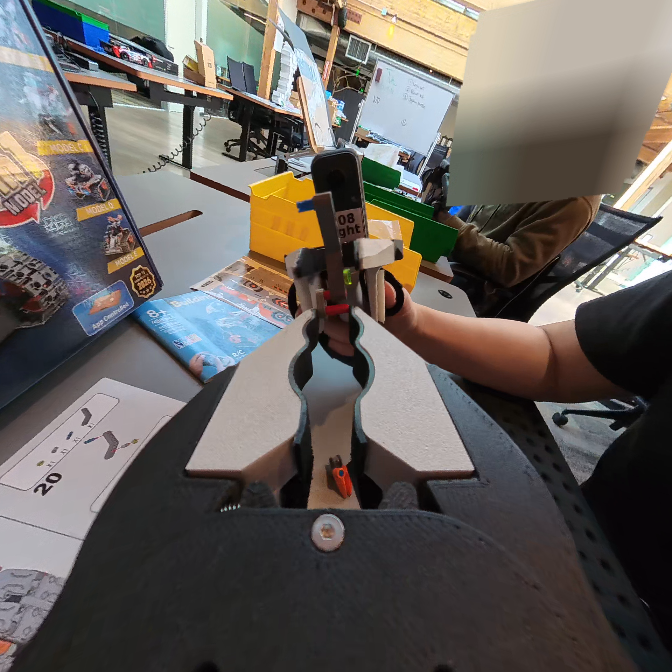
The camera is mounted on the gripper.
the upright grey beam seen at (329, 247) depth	13.5 cm
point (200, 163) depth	335.7 cm
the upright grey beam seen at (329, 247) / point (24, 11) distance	26.9 cm
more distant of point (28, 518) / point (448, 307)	Point (448, 307)
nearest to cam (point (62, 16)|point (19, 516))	Point (19, 516)
